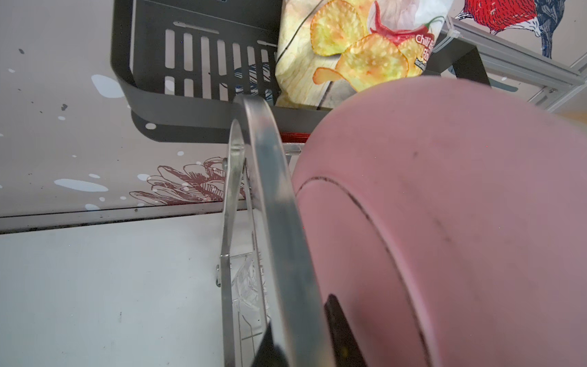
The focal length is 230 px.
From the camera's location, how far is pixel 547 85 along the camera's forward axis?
0.448 m

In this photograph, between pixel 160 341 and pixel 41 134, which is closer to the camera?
pixel 41 134

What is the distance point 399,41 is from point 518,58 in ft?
1.089

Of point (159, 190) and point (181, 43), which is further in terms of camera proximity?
point (159, 190)

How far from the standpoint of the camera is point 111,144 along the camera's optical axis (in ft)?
1.197

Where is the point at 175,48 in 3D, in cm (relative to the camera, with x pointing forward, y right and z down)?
(20.2, -10.2, -11.0)

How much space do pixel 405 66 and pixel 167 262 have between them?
45.9 cm

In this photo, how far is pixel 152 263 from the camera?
0.424m

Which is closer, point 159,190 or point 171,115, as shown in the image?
point 171,115

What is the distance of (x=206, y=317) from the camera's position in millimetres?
404

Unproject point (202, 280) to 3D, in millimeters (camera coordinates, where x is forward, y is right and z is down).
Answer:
(432, -162, 161)

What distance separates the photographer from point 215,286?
0.432 m

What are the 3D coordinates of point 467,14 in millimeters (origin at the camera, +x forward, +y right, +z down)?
(328, 268, -243)

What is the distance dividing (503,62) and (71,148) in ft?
2.264

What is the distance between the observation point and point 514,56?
0.352 m

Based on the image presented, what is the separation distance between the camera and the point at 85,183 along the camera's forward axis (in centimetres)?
41.2

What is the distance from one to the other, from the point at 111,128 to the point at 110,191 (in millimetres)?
149

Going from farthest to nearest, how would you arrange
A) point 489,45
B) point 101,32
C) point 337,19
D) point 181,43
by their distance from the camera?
point 489,45, point 101,32, point 181,43, point 337,19

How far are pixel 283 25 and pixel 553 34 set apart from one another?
54.5 cm

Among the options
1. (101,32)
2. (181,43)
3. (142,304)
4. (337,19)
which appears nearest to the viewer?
(337,19)

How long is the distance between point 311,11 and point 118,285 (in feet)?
1.508

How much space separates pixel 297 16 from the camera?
7.05 inches

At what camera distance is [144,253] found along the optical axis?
1.402ft
